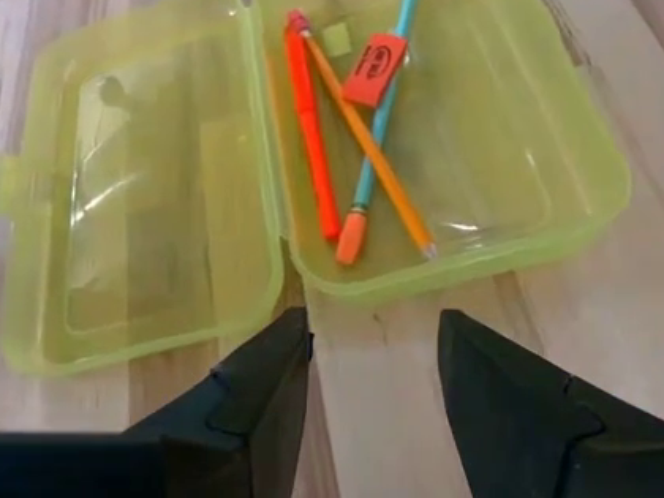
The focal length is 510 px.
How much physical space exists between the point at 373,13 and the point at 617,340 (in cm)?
23.1

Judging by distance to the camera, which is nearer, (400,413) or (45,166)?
(400,413)

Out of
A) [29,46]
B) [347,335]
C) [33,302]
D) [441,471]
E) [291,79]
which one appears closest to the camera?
[441,471]

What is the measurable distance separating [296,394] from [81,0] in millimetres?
390

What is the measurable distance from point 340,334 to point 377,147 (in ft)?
0.314

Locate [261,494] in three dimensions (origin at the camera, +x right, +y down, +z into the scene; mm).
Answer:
(-9, 31, 64)

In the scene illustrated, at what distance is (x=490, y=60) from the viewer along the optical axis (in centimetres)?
28.7

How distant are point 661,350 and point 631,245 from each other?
49mm

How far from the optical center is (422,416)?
0.703ft

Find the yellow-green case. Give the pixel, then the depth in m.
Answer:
[299,146], 0.281 m

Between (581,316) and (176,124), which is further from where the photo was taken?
(176,124)

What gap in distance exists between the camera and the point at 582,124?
0.765 feet

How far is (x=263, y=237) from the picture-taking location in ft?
0.856

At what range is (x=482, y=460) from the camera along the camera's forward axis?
8.3 cm

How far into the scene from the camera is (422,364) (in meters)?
0.223

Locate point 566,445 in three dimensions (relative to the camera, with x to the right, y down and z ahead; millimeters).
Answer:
(28, 23, 60)

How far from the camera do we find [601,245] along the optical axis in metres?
0.235

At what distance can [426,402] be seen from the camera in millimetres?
216
